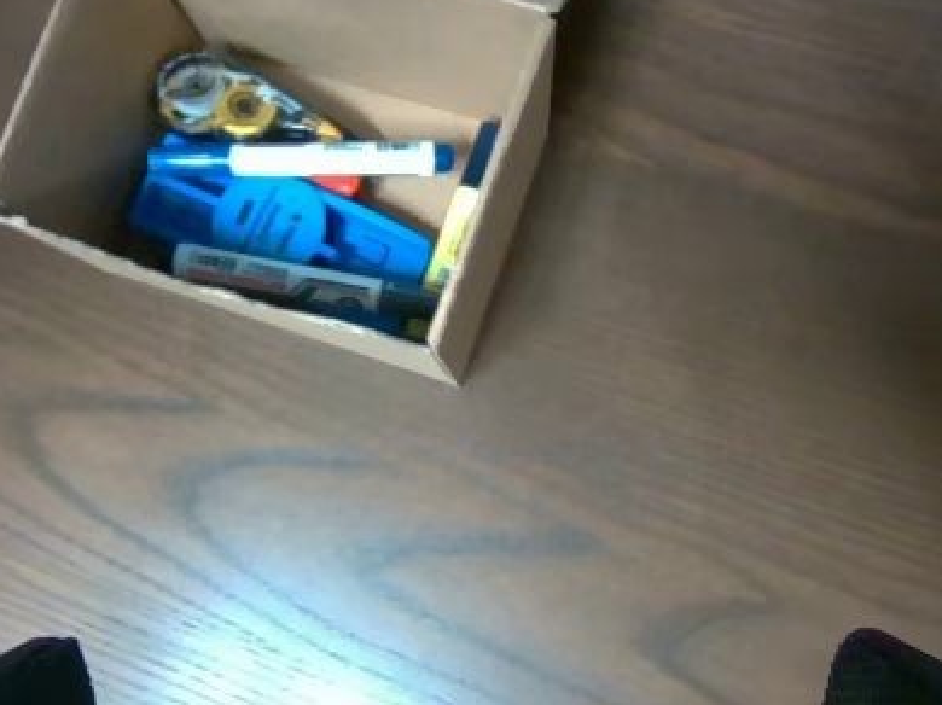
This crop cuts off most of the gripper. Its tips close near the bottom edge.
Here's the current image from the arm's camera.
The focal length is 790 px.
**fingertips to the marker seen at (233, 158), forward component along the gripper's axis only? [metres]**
approx. 0.301 m

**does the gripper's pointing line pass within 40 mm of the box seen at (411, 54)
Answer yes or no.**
no

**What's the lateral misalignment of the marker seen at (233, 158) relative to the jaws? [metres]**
left 0.101 m

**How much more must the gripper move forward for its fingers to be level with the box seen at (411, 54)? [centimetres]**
approx. 31.4 cm

